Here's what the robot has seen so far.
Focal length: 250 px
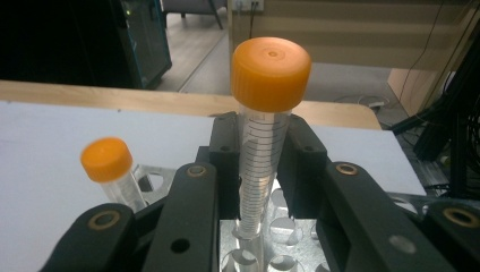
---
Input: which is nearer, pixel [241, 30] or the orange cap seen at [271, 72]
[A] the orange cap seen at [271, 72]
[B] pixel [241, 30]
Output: [A]
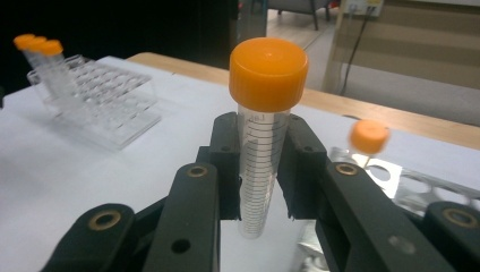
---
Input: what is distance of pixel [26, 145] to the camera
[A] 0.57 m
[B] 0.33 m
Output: [B]
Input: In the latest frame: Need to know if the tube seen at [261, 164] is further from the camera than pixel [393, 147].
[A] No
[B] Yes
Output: [A]
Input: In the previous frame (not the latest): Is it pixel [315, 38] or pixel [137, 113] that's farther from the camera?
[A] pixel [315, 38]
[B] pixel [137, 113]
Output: [A]
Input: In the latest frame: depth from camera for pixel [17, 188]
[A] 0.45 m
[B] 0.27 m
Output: [B]
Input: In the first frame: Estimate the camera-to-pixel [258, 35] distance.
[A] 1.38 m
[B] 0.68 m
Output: [A]
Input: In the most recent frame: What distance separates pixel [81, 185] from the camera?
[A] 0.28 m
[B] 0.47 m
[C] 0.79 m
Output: [A]
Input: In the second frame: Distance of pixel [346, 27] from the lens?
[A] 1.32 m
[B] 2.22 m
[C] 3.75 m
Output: [A]
